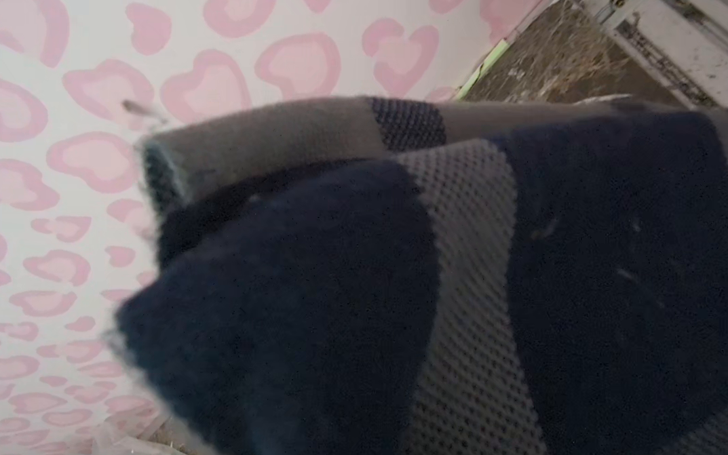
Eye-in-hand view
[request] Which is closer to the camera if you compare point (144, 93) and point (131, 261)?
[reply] point (144, 93)
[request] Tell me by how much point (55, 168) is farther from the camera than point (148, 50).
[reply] 2.4 inches
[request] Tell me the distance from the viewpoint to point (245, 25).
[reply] 12.9 inches
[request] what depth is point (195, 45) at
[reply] 12.9 inches
